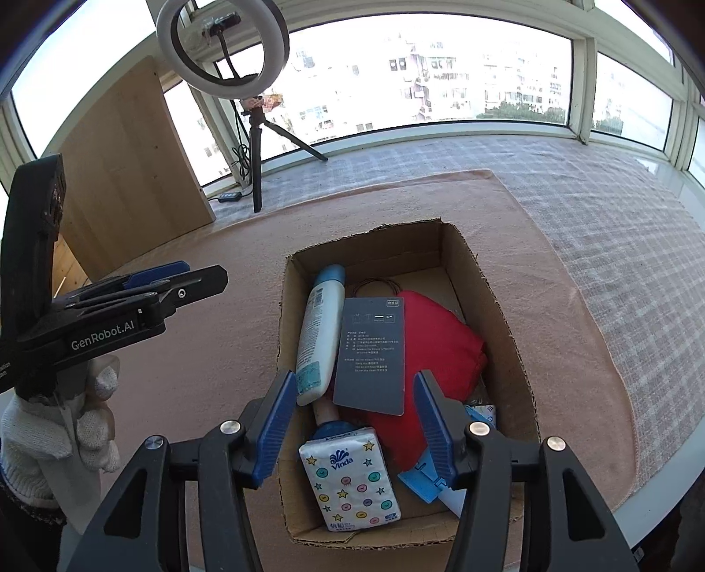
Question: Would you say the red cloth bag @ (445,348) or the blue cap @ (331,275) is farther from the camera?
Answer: Probably the blue cap.

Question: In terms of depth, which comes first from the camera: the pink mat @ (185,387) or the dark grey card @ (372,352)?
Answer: Should be the dark grey card.

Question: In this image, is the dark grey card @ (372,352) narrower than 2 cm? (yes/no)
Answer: no

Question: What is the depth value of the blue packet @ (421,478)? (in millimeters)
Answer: Maybe 169 mm.

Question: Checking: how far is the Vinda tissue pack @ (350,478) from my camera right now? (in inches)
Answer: About 6.1 in from the camera.

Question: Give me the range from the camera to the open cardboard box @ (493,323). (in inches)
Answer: Close to 7.5 in.

